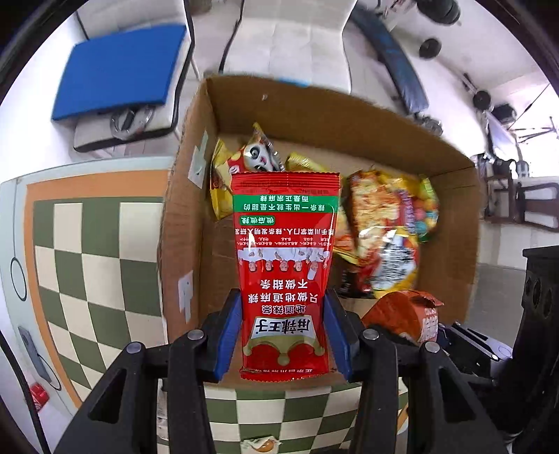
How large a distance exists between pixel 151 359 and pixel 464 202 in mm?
344

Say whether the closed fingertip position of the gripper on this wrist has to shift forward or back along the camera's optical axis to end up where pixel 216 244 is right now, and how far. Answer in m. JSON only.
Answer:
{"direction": "forward", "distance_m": 0.101}

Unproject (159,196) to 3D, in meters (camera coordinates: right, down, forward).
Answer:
(-0.148, -0.049, 0.226)

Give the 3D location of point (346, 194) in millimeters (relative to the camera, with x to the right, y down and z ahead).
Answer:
(73, -49, 234)

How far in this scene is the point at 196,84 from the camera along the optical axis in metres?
0.817

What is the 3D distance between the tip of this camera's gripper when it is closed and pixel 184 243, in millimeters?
95

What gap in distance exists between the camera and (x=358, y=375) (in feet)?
0.205

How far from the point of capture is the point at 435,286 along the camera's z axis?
24.9 centimetres

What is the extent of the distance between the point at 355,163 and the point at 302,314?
0.705 feet

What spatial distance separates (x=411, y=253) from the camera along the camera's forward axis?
232 millimetres

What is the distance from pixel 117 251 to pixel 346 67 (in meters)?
0.800

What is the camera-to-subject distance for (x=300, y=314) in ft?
0.339

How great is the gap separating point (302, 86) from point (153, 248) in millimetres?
235

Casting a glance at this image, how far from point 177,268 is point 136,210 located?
130mm

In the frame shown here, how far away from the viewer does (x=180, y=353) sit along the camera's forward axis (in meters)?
0.067

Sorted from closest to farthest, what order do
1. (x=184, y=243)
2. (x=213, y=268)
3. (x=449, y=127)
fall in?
1. (x=184, y=243)
2. (x=213, y=268)
3. (x=449, y=127)

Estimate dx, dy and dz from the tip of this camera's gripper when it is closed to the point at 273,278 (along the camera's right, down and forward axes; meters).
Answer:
(-0.004, -0.015, -0.029)

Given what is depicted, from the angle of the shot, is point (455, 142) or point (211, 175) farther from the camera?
point (455, 142)

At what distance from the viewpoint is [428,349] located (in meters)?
0.061

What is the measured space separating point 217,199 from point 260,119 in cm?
9.2

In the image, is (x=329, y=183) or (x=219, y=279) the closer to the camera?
(x=329, y=183)

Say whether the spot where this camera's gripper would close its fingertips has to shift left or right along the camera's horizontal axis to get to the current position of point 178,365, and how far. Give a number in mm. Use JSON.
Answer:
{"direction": "left", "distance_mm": 37}

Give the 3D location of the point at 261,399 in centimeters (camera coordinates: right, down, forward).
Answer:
(-3.2, 25.5, 26.8)

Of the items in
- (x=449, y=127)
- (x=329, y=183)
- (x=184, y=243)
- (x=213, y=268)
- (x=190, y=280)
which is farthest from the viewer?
(x=449, y=127)

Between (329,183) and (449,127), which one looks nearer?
(329,183)

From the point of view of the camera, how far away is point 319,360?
11.0 cm

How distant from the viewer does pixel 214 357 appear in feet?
0.227
